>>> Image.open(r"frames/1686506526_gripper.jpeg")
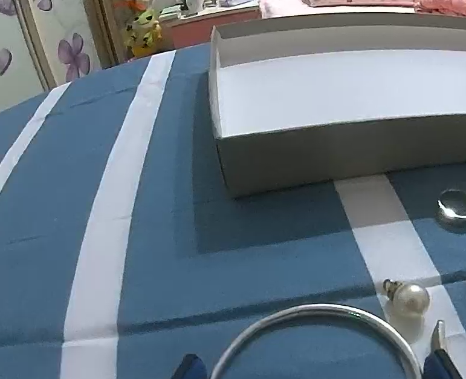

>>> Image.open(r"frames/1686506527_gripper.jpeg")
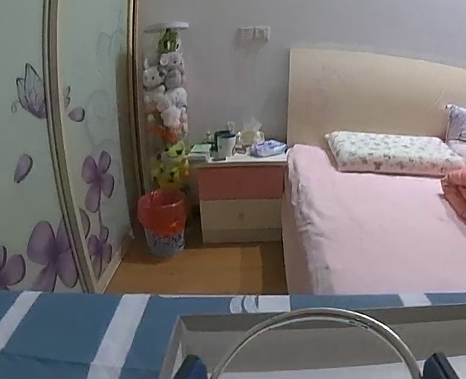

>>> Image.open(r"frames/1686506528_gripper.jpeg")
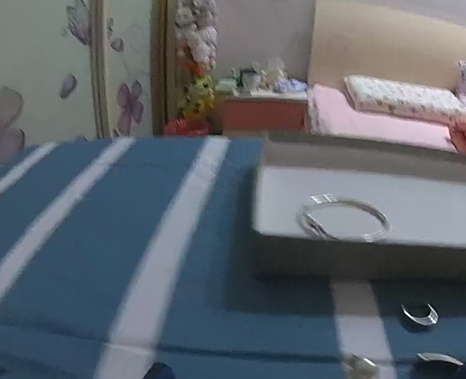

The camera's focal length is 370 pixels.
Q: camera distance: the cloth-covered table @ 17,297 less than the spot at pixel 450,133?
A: Yes
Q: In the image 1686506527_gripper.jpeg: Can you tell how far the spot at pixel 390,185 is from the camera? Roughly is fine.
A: 147 centimeters
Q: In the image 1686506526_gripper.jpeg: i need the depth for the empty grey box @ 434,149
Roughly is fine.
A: 16 centimeters
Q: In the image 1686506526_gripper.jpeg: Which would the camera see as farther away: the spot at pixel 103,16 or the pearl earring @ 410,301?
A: The spot at pixel 103,16
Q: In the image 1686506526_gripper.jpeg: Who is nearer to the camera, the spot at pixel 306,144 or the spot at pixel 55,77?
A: The spot at pixel 306,144
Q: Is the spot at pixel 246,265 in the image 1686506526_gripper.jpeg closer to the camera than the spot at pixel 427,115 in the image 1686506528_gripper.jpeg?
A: Yes
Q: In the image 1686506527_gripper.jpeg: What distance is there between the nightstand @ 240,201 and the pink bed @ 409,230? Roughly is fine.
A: 95 centimeters
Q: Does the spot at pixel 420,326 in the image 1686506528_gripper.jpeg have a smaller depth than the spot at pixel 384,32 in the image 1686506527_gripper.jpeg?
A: Yes
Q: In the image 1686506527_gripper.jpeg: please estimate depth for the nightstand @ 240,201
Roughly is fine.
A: 188 centimeters
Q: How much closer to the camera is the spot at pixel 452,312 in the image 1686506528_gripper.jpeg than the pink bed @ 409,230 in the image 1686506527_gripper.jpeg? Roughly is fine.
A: 89 centimeters
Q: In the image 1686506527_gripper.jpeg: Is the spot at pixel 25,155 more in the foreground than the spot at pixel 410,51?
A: Yes
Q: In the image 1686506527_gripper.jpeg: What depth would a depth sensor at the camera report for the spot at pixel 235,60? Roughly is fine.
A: 200 centimeters
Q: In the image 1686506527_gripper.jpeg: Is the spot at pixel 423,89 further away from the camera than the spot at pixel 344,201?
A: Yes
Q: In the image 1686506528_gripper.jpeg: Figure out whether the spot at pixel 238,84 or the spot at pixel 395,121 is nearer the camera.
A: The spot at pixel 395,121
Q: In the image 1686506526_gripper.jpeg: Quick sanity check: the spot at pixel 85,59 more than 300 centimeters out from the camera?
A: No
